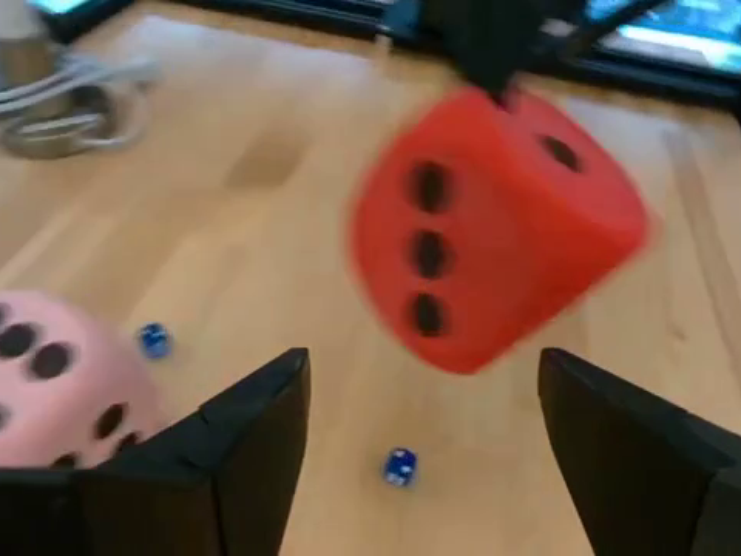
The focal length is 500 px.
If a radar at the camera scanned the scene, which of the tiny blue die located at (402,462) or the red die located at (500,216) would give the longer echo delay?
the tiny blue die
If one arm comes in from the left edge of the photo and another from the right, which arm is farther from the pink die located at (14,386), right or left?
right
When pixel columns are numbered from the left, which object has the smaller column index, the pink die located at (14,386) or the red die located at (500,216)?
the pink die
